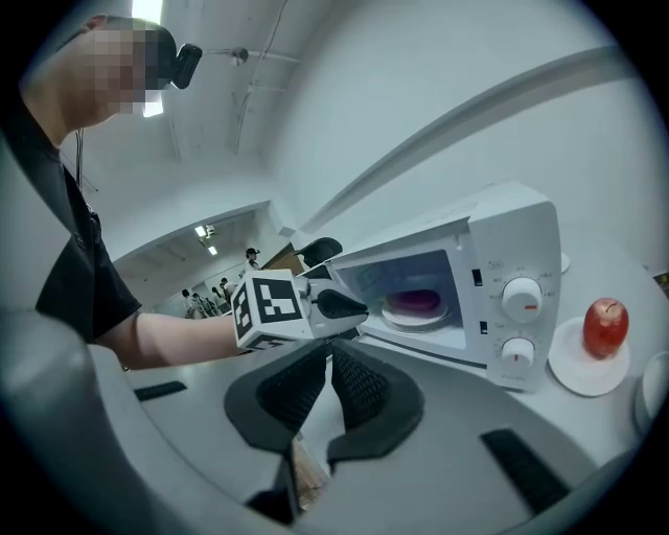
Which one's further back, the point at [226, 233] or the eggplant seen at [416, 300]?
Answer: point at [226, 233]
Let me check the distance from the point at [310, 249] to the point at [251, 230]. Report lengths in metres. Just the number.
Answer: 4.43
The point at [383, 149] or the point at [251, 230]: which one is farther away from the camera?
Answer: point at [251, 230]
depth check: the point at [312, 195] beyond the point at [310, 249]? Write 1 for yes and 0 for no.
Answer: 1
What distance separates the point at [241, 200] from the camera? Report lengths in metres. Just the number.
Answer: 2.23
